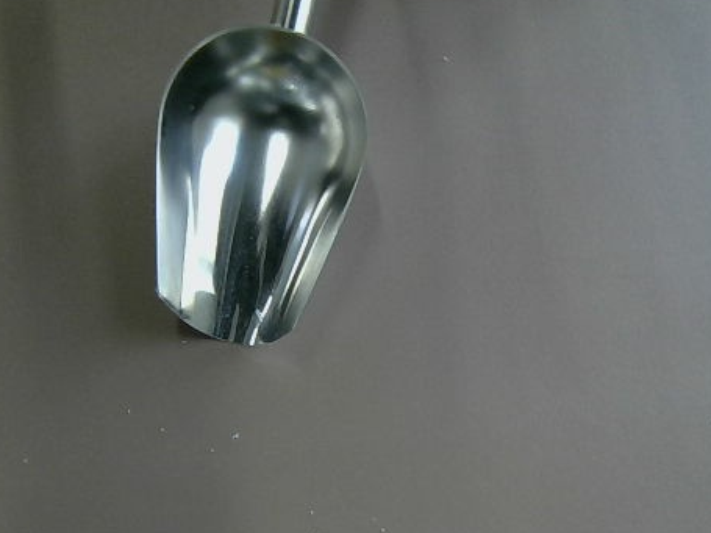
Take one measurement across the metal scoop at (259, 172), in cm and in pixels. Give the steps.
Real size ~ 15.0 cm
Endpoints: (252, 346), (266, 26)
Size in pixels = sqrt((266 - 252)**2 + (346 - 26)**2) = 320 px
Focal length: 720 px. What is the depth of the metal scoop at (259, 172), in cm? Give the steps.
Depth = focal length * real size / size in pixels = 720 * 15.0 / 320 = 33.8 cm
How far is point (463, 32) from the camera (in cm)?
39.2
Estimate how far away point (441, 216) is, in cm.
38.2
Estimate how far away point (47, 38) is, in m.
0.38
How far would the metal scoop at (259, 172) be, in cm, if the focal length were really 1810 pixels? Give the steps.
Depth = focal length * real size / size in pixels = 1810 * 15.0 / 320 = 84.8 cm
